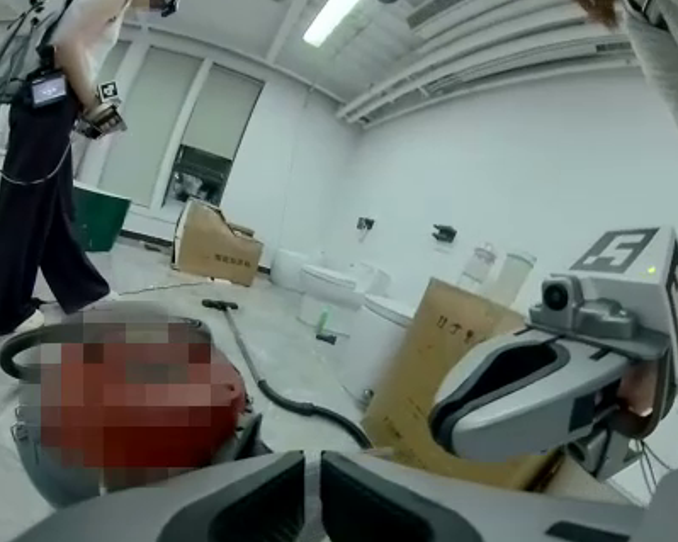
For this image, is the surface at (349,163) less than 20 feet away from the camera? yes
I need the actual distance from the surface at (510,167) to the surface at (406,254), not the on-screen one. 3.5 feet
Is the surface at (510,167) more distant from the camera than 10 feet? no
